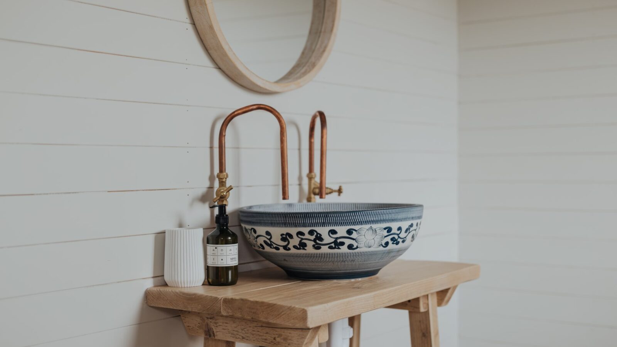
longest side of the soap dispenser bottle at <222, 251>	0.18 meters
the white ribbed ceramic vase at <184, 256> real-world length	0.13 meters
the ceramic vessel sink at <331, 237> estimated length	0.38 meters
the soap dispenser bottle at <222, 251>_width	0.07 meters
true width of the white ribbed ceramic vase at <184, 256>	0.09 meters
